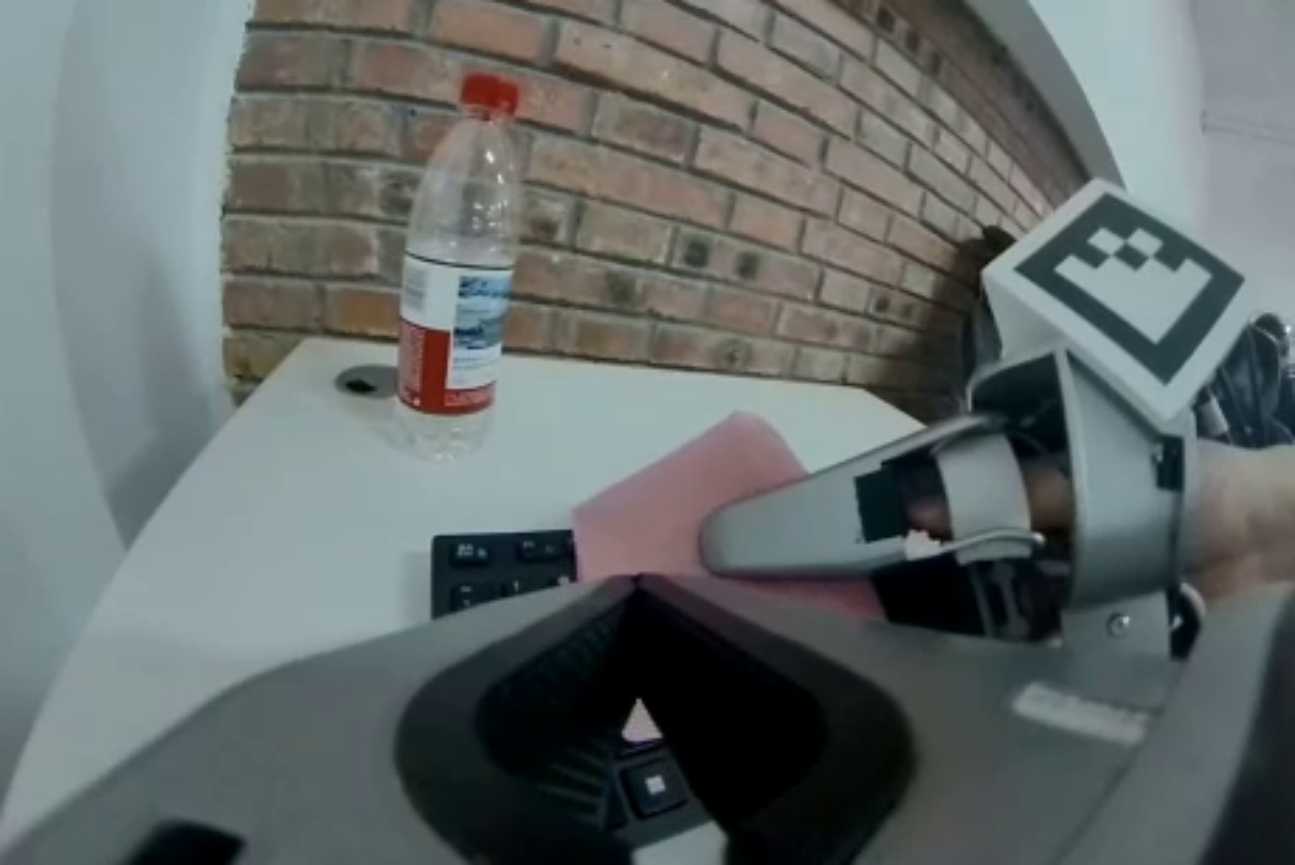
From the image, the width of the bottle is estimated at 2.3 inches.
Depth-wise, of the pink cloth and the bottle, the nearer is the pink cloth.
